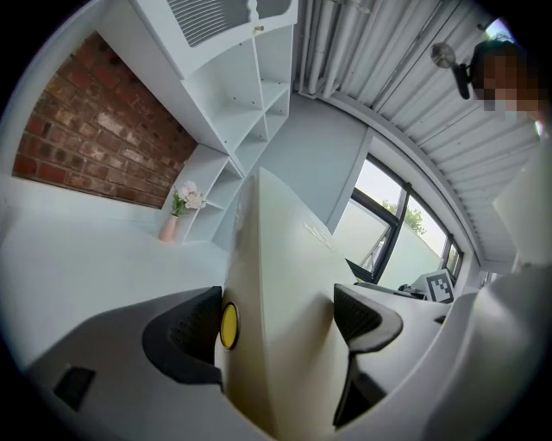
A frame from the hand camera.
How far from the camera would you say the spot at pixel (224, 260) is, in cm? Answer in JSON. -> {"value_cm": 74.0}
Along the viewing direction, how far away is the spot at pixel (300, 189), in cm? Answer in JSON. -> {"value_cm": 116.6}
farther from camera: the spot at pixel (315, 107) or the spot at pixel (253, 302)? Answer in JSON. -> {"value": "spot at pixel (315, 107)"}
distance camera the spot at pixel (218, 243)
Report lengths in cm. Answer in JSON. -> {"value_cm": 89.6}
Could you estimate how far the spot at pixel (320, 155) is from the camera, in cm? Answer in JSON. -> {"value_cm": 119.5}
Estimate depth: the spot at pixel (328, 107). Report lengths in cm. Answer in JSON. -> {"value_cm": 125.2}
